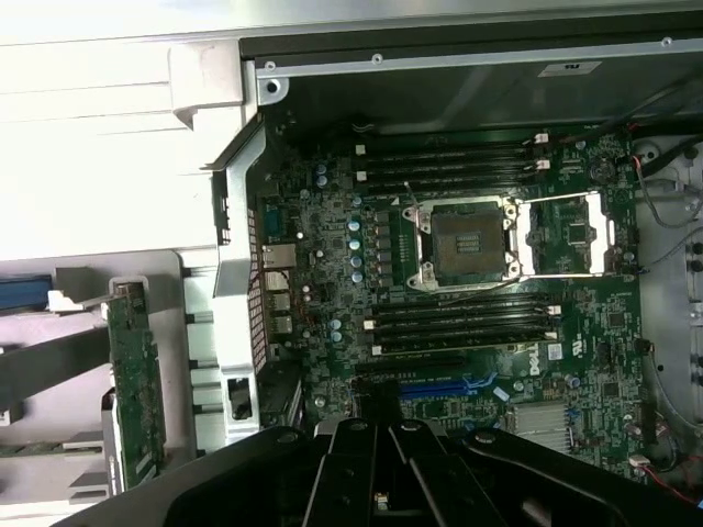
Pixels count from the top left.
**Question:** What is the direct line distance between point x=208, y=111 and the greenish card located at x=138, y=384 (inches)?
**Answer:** approximately 8.4 in

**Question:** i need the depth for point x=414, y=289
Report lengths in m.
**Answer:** approximately 0.351 m

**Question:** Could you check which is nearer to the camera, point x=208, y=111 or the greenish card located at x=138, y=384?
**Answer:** point x=208, y=111

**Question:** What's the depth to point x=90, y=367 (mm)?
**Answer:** approximately 333 mm

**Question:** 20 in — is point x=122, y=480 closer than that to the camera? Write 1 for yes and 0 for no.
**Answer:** 1

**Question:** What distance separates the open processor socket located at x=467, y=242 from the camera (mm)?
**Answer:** approximately 350 mm

